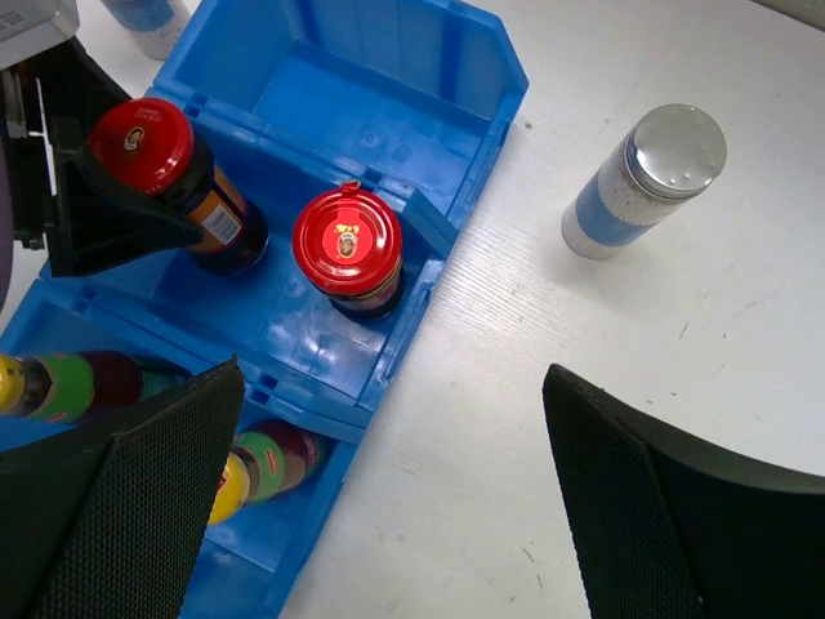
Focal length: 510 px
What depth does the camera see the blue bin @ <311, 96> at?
46.6 cm
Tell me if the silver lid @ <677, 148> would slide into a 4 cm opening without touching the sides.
nope
